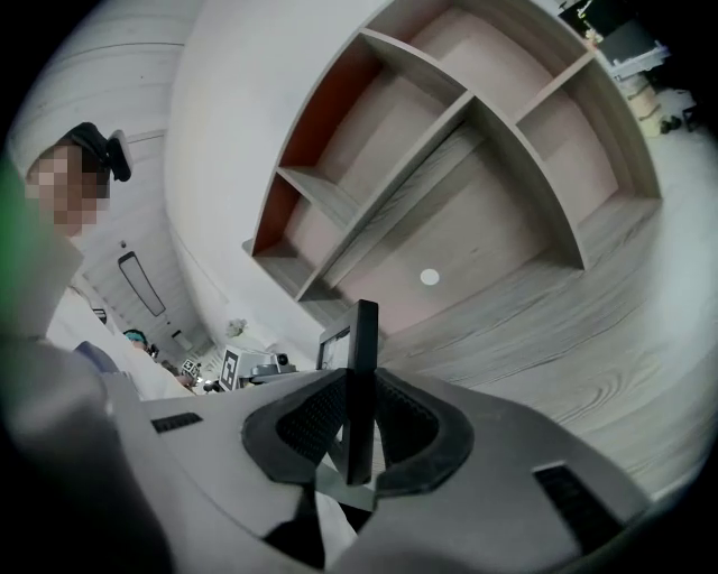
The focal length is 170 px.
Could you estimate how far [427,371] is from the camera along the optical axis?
34.9cm

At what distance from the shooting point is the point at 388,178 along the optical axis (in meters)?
0.240

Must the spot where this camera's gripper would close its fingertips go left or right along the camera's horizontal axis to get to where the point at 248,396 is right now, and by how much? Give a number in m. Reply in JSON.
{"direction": "left", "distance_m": 0.043}

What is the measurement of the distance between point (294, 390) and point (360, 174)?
1.446 feet

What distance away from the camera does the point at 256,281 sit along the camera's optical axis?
86.4 centimetres

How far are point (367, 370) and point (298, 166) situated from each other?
46.5 centimetres

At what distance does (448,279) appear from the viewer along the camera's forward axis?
426 mm

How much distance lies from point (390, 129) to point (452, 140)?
0.134 meters

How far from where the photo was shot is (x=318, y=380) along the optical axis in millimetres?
88

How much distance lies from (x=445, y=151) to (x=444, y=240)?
0.655 ft

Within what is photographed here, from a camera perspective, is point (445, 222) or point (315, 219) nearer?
point (445, 222)

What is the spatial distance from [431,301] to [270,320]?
39.00 inches

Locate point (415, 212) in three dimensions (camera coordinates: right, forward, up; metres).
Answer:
(0.133, 0.372, 0.174)

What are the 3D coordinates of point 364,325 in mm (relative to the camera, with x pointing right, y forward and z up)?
(3, 111, -27)

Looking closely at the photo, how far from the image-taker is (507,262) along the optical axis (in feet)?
1.094

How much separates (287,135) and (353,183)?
7.60 inches

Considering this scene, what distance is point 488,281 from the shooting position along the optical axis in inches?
14.87

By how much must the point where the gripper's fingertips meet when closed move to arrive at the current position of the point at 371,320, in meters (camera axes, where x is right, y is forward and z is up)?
(0.015, 0.007, 0.029)

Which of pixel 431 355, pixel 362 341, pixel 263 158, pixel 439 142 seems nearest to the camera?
pixel 362 341

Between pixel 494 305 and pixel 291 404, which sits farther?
pixel 494 305

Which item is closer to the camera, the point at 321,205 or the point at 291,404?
the point at 291,404

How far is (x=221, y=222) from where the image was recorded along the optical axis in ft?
2.432

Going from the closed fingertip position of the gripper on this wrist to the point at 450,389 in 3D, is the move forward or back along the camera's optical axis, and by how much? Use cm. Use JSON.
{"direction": "back", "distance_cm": 3.6}

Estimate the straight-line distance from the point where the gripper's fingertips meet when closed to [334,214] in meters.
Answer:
0.296

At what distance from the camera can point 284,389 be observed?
0.238ft

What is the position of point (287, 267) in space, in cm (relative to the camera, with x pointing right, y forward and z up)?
(-25.7, 57.5, 6.4)

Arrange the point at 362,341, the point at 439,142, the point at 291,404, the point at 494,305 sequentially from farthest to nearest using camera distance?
the point at 494,305 → the point at 439,142 → the point at 362,341 → the point at 291,404
